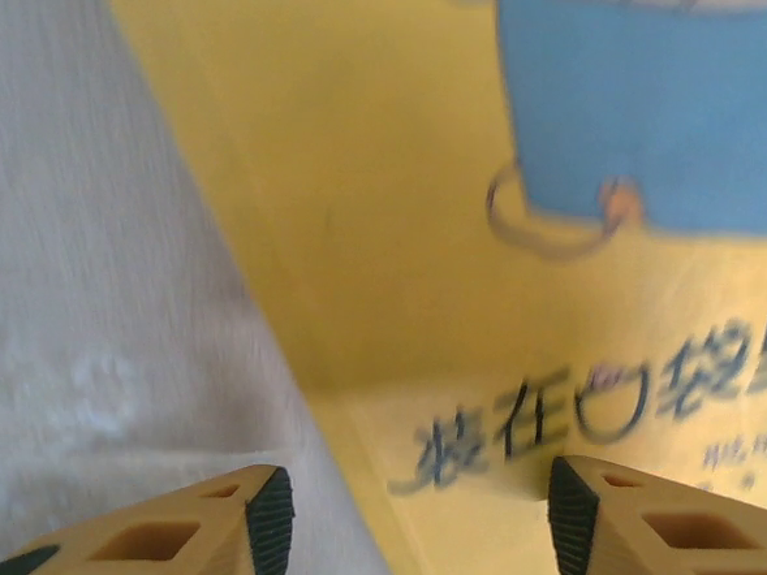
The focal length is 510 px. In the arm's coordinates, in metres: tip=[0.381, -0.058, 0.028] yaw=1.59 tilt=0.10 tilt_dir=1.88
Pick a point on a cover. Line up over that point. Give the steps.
Cover: pixel (547, 312)
Spot straight below the gripper: (415, 479)
Offset right in the picture ≈ 0.021 m
Offset up in the picture ≈ 0.035 m
Picture right, in the arm's axes = (cos(yaw), sin(yaw)) = (cos(1.59), sin(1.59)) = (-0.019, 1.000)
Picture up, in the arm's axes = (-sin(yaw), cos(yaw)) = (-1.000, -0.019)
Move = offset right × picture right + offset up × picture up = 0.021 × (-0.019, 1.000) + 0.035 × (-1.000, -0.019) = (-0.035, 0.020) m
Target = tip + move = (0.381, -0.058) + (-0.035, 0.020) = (0.346, -0.038) m
Length of the move = √((-0.035)² + 0.020²) = 0.040 m
Lined up to begin with (within 0.02 m)? 0.040 ≥ 0.02, so no
